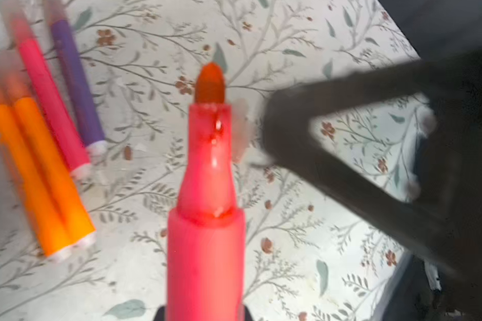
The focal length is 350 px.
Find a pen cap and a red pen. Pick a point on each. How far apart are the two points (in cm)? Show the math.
Pen cap: at (9, 6), depth ≈ 25.5 cm
Red pen: at (204, 309), depth ≈ 6.1 cm
Gap across the image ≈ 18.1 cm
Depth gap = 25.5 − 6.1 = 19.4 cm
Straight-line distance = √(gap across the image² + depth gap²) = √(18.1² + 19.4²) = 26.5 cm
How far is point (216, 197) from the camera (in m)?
0.062
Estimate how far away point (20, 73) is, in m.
0.233
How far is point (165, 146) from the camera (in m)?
0.272
